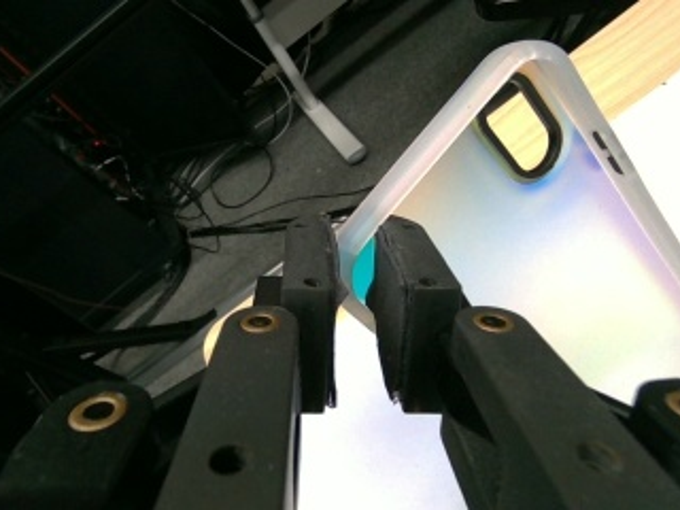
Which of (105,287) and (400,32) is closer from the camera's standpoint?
(105,287)

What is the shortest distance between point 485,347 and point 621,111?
0.337 metres

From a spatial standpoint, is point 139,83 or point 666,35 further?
point 139,83

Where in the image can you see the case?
[551, 245]

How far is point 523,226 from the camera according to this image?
125mm

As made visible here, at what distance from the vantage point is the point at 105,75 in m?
1.424

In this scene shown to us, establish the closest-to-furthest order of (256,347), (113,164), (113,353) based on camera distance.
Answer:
(256,347), (113,353), (113,164)

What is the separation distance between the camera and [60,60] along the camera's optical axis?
743mm

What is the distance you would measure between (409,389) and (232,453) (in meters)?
0.040

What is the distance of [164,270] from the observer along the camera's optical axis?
1465 mm

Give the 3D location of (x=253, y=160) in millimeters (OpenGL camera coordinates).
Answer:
(-309, 339, -1640)

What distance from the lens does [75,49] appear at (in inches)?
29.30

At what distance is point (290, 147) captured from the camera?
1.580 metres

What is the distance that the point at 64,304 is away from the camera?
123.2cm

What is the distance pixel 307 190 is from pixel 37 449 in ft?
4.567

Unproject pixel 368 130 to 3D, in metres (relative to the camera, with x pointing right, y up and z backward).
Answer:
(0.088, 0.388, -1.441)

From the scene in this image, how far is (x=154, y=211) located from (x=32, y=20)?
649 mm

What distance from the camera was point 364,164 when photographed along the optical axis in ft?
4.488
